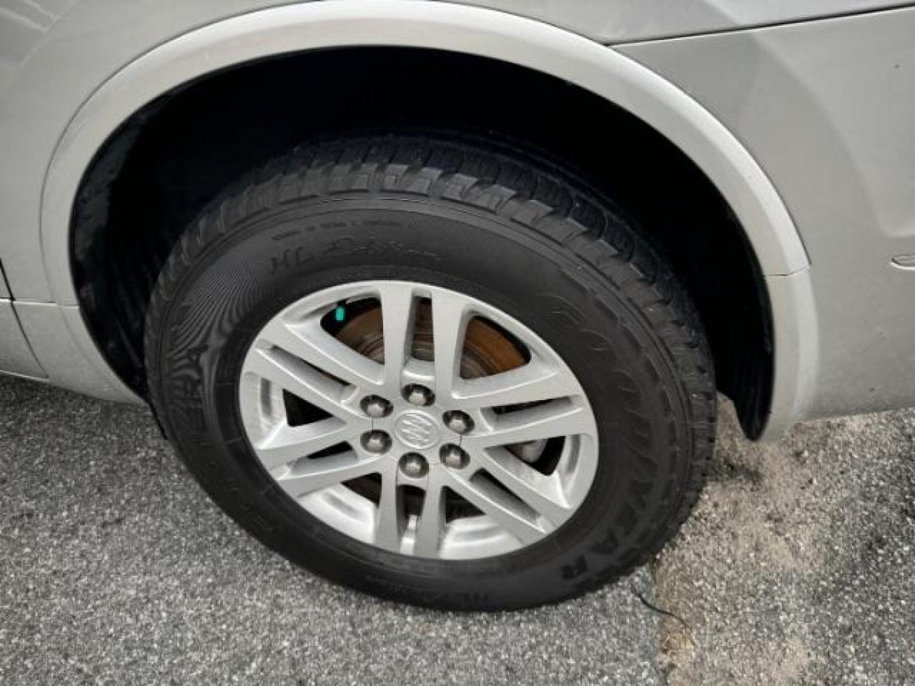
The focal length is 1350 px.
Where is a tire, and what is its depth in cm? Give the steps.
Location: (466, 253)
Endpoints: (173, 258), (713, 432)
Size in pixels = sqrt((713 - 173)^2 + (432 - 258)^2) = 567 px
True size ≈ 70.7 cm
Distance from the camera = focal length * true size / size in pixels = 1350 * 70.7 / 567 = 168.3 cm
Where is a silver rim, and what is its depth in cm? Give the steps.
Location: (418, 421)
Endpoints: (245, 363), (591, 478)
Size in pixels = sqrt((591 - 245)^2 + (478 - 363)^2) = 365 px
True size ≈ 48.8 cm
Distance from the camera = focal length * true size / size in pixels = 1350 * 48.8 / 365 = 180.5 cm
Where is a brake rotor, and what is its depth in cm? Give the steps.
Location: (476, 343)
Endpoints: (340, 328), (523, 356)
Size in pixels = sqrt((523 - 340)^2 + (356 - 328)^2) = 185 px
True size ≈ 24.5 cm
Distance from the camera = focal length * true size / size in pixels = 1350 * 24.5 / 185 = 178.8 cm
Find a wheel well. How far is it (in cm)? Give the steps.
Location: (400, 97)
Endpoints: (98, 157), (735, 218)
Size in pixels = sqrt((735 - 98)^2 + (218 - 157)^2) = 640 px
True size ≈ 84.1 cm
Distance from the camera = focal length * true size / size in pixels = 1350 * 84.1 / 640 = 177.4 cm
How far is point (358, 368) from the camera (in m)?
1.76
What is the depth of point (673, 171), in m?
1.72
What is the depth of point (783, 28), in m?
1.44
